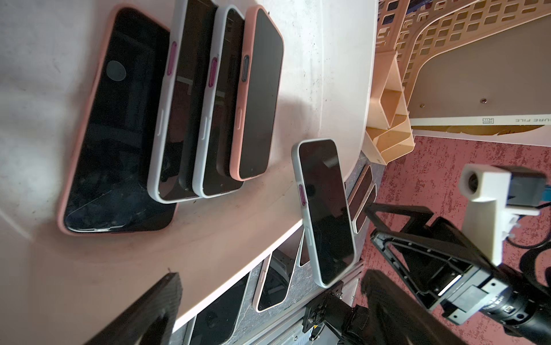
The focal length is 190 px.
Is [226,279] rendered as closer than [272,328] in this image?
Yes

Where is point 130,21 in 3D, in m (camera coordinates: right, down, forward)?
(-0.095, -0.094, 0.129)

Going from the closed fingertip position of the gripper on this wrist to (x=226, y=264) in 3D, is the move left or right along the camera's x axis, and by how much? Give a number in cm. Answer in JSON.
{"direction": "left", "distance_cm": 3.9}

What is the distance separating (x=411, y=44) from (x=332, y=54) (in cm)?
16.1

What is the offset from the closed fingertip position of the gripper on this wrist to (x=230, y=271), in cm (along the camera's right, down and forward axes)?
(-3.4, 2.3, 5.6)

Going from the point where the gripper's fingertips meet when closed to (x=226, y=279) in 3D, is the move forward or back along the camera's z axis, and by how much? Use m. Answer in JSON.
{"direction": "forward", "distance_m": 0.050}

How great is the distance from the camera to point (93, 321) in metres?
0.109

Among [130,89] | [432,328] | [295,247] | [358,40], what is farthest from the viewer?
[295,247]

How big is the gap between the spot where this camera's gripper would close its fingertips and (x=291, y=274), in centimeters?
28.7

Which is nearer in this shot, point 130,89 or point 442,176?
point 130,89

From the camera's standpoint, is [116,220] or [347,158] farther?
[347,158]

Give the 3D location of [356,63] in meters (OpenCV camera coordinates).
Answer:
(0.109, -0.133, 0.254)

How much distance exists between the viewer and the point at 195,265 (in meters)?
0.155

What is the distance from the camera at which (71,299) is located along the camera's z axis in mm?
112

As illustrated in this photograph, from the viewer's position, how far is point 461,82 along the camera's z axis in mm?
347

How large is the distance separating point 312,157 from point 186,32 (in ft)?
0.490

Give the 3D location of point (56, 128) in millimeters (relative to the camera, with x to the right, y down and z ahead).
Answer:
(-136, -25, 121)

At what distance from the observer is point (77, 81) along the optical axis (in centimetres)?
12.2

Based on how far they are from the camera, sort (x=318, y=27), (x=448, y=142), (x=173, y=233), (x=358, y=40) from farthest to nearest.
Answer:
(x=448, y=142) → (x=318, y=27) → (x=358, y=40) → (x=173, y=233)

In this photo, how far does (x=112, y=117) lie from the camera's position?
132mm

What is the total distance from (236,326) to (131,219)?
0.223 metres

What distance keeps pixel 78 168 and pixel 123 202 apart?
3.4 cm

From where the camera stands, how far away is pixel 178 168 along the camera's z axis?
15.4cm

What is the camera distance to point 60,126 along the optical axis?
122 millimetres

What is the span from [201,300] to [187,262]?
35mm

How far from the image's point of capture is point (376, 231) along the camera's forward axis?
0.700ft

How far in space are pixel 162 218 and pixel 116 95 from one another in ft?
0.314
